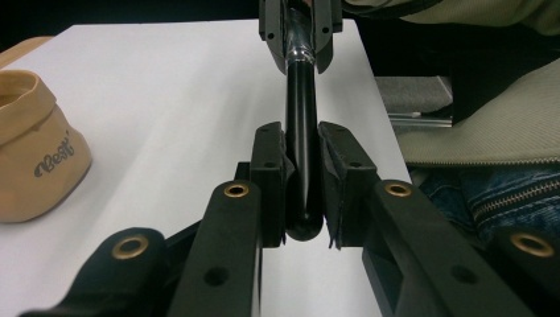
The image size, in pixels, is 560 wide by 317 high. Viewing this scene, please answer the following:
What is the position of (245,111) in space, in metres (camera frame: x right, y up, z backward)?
(-0.036, 0.049, -0.297)

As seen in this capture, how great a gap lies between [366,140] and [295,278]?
5.55 inches

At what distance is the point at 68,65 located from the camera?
15.73 inches

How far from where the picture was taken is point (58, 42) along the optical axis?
0.467 metres

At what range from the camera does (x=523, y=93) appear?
25.0cm

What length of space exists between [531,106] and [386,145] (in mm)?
111

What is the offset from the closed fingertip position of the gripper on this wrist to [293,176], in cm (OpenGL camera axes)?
(-0.5, -0.4, 1.3)

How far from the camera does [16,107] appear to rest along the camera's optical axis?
0.176 m

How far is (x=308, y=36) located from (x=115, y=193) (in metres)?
0.186

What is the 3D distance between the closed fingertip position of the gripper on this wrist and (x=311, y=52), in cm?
5.5

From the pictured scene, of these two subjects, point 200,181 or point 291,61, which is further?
point 200,181

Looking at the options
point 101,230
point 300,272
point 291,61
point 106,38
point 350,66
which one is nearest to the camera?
point 291,61

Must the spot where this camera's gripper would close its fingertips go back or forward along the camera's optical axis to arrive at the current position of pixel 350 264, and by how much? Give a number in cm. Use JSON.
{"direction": "forward", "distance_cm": 6.1}

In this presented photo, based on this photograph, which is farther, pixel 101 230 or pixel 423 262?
pixel 101 230

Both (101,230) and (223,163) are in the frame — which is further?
(223,163)

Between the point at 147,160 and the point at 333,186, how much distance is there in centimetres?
20.9

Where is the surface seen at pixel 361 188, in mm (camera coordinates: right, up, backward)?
(23, -8, -80)

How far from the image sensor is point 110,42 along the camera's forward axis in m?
0.457

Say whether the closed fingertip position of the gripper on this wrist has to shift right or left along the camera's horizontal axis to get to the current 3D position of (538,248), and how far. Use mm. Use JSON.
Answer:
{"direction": "right", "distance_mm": 43}

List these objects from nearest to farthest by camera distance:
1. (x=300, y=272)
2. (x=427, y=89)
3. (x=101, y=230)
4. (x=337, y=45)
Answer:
(x=300, y=272) < (x=101, y=230) < (x=337, y=45) < (x=427, y=89)

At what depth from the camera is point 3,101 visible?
8.45 inches

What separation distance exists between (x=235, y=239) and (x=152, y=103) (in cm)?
30.0

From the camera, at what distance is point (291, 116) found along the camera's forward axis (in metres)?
0.113

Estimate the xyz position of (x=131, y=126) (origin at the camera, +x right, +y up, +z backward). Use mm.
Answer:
(-149, 33, -287)

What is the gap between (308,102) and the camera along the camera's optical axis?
0.116 metres

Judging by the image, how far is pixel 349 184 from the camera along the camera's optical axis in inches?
3.15

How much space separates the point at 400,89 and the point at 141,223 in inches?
62.46
